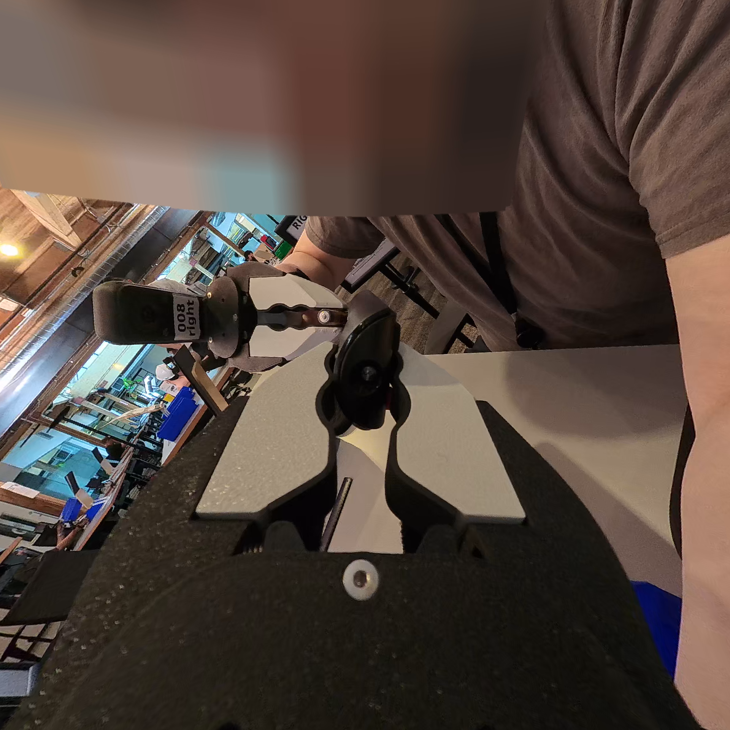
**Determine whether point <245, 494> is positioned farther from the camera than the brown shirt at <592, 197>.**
no

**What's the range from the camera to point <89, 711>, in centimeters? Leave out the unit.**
3.7

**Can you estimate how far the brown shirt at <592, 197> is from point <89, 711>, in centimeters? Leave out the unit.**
33.1

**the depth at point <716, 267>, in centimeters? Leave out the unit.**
15.5

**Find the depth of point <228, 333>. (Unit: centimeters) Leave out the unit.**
26.8

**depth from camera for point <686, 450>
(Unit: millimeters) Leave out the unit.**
225

